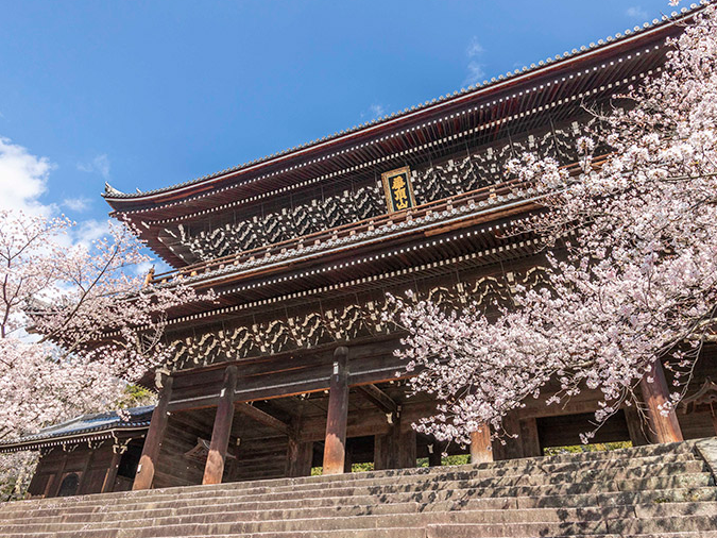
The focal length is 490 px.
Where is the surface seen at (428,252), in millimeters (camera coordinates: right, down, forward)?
(1244, -296, 8603)

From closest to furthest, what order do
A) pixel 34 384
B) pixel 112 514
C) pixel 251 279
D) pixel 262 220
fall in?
pixel 112 514
pixel 251 279
pixel 34 384
pixel 262 220

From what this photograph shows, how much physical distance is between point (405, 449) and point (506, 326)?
5.26 metres

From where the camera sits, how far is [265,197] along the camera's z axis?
1430 cm

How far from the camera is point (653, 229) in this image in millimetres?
5695

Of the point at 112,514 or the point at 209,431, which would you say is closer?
the point at 112,514

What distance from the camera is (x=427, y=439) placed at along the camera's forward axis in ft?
45.2

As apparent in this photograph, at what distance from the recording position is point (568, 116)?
11197 millimetres

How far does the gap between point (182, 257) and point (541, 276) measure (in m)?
12.4

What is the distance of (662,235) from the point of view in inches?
242

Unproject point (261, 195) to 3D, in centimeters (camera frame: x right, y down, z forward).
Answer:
(-275, -213, 1428)

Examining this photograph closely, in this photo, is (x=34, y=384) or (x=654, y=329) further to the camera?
(x=34, y=384)

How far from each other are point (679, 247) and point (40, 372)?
1333 centimetres

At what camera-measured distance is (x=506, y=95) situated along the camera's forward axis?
1072cm

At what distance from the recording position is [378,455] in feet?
41.2

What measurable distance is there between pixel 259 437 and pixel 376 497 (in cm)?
931

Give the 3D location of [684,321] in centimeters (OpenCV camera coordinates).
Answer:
(416, 67, 606)

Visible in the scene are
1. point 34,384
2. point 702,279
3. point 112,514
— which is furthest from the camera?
point 34,384

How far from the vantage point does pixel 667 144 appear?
8123mm

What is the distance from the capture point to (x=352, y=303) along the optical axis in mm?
9985

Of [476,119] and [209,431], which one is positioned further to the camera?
[209,431]

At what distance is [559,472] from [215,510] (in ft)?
16.0

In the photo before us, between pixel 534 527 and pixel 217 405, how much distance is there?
28.2 ft
